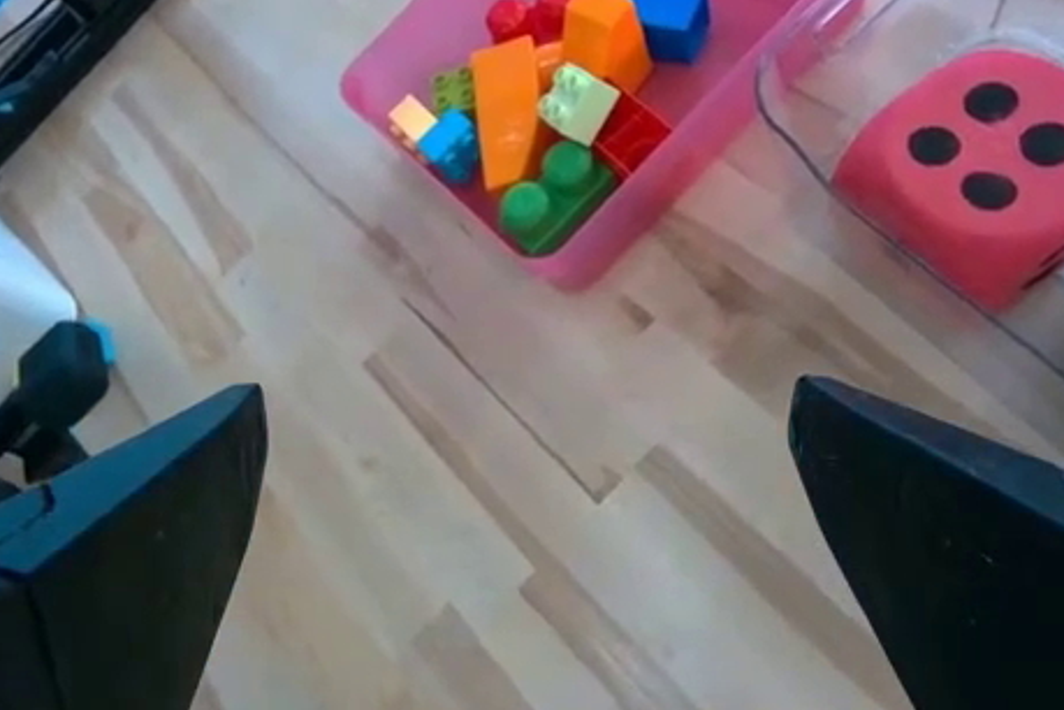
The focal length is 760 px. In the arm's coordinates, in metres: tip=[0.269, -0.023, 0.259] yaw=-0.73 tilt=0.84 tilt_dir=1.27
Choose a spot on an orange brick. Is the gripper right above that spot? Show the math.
Orange brick: at (606, 52)
Where the gripper would land: (756, 548)
Error right in the image ~ -0.038 m
Error up in the image ~ 0.243 m
Image right, in the arm's axes = (cos(yaw), sin(yaw)) = (cos(-0.73), sin(-0.73)) = (0.745, -0.667)
Image up, in the arm's axes = (-sin(yaw), cos(yaw)) = (0.667, 0.745)
Move = error right * image right + error up * image up = -0.038 * (0.745, -0.667) + 0.243 * (0.667, 0.745) = (0.134, 0.206) m
New position = tip + move = (0.269, -0.023) + (0.134, 0.206) = (0.403, 0.183) m
Distance to move = sqrt(0.134**2 + 0.206**2) = 0.246 m
Lined up (within 0.02 m)? 0.246 >= 0.02, so no
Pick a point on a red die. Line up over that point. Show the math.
Red die: at (993, 168)
Where the gripper would land: (756, 548)
Error right in the image ~ 0.108 m
Error up in the image ~ 0.126 m
Image right, in the arm's axes = (cos(yaw), sin(yaw)) = (cos(-0.73), sin(-0.73)) = (0.745, -0.667)
Image up, in the arm's axes = (-sin(yaw), cos(yaw)) = (0.667, 0.745)
Move = error right * image right + error up * image up = 0.108 * (0.745, -0.667) + 0.126 * (0.667, 0.745) = (0.165, 0.022) m
New position = tip + move = (0.269, -0.023) + (0.165, 0.022) = (0.434, -0.001) m
Distance to move = sqrt(0.165**2 + 0.022**2) = 0.166 m
Lined up to begin with (within 0.02 m)? 0.166 >= 0.02, so no
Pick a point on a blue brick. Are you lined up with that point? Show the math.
Blue brick: at (673, 8)
Where the gripper would land: (756, 548)
Error right in the image ~ -0.004 m
Error up in the image ~ 0.276 m
Image right, in the arm's axes = (cos(yaw), sin(yaw)) = (cos(-0.73), sin(-0.73)) = (0.745, -0.667)
Image up, in the arm's axes = (-sin(yaw), cos(yaw)) = (0.667, 0.745)
Move = error right * image right + error up * image up = -0.004 * (0.745, -0.667) + 0.276 * (0.667, 0.745) = (0.181, 0.208) m
New position = tip + move = (0.269, -0.023) + (0.181, 0.208) = (0.450, 0.185) m
Distance to move = sqrt(0.181**2 + 0.208**2) = 0.276 m
Lined up (within 0.02 m)? 0.276 >= 0.02, so no
